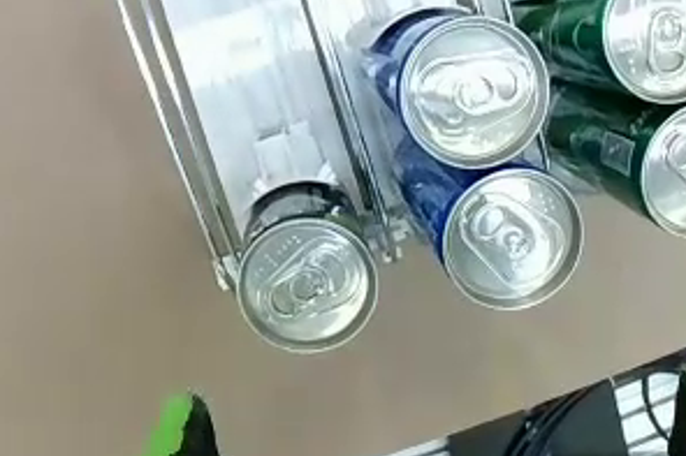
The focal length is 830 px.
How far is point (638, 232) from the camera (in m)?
0.455
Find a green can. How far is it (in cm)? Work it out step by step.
Position in the image: (684, 163)
Edge pixels: (645, 216), (659, 105)
Span in the image = sqrt((659 - 645)^2 + (216 - 105)^2) = 112 px
True span: about 4.1 cm
Distance from the camera = focal length * true span / span in the image = 830 * 4.1 / 112 = 30.4 cm
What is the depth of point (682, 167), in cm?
29.7
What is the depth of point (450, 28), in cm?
27.7
